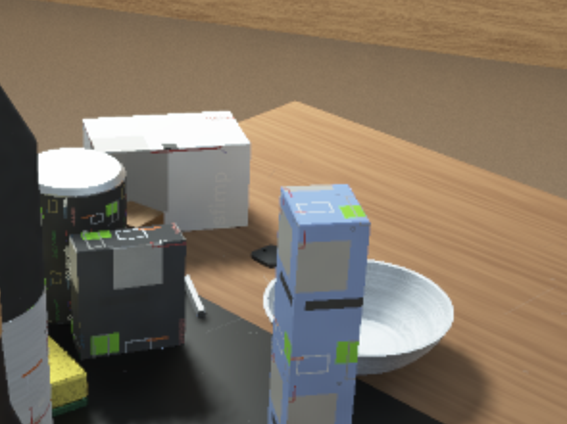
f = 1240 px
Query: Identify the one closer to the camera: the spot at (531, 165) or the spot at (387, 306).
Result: the spot at (387, 306)
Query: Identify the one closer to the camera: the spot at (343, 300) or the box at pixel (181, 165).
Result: the spot at (343, 300)
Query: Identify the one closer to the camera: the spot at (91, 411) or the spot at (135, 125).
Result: the spot at (91, 411)
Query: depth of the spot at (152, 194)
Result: 101.0 centimetres
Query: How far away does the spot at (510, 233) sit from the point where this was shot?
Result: 106.4 centimetres
